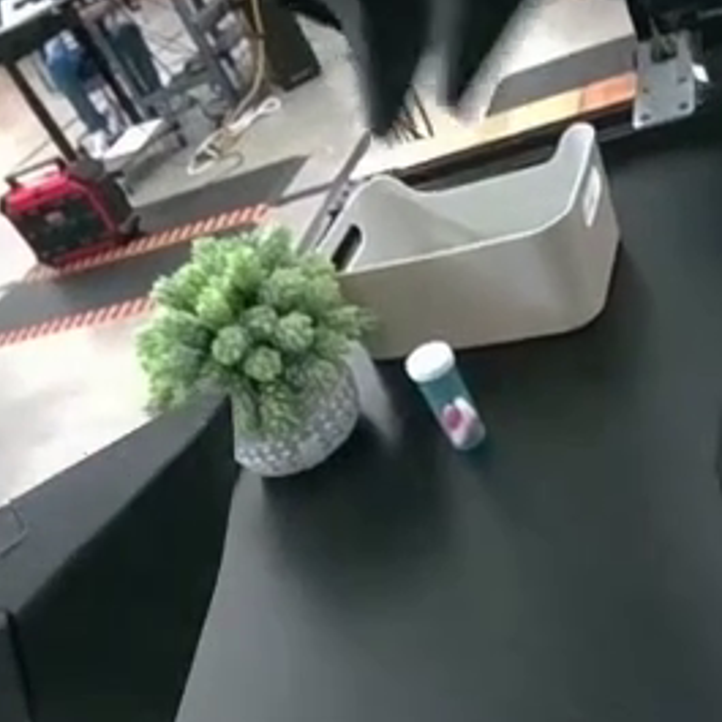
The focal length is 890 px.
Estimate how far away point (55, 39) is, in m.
4.100
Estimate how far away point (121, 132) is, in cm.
429.0
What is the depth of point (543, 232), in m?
0.509
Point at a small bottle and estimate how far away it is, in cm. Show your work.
Position in the image: (448, 404)
Endpoints: (420, 347), (478, 439)
Span in pixels = sqrt((478 - 420)^2 + (439 - 347)^2) = 109 px
True span ≈ 6.4 cm
Depth = focal length * true span / span in pixels = 890 * 6.4 / 109 = 52.3 cm
